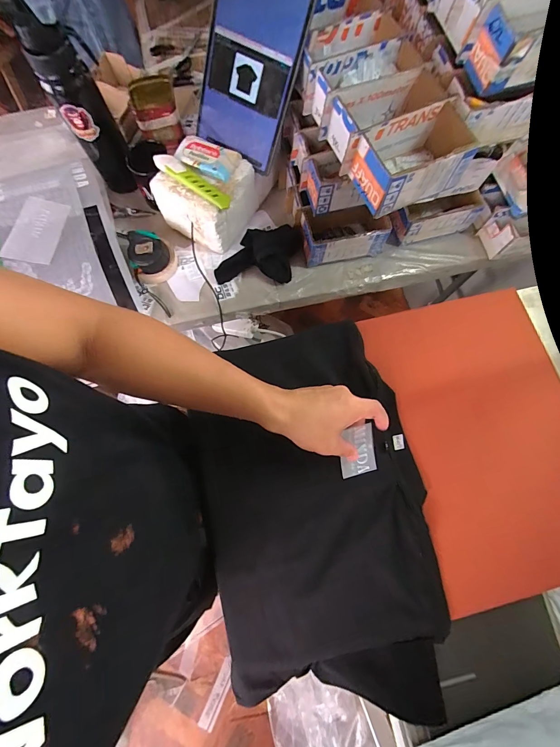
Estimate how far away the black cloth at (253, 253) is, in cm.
63.8
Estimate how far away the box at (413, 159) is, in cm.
49.7
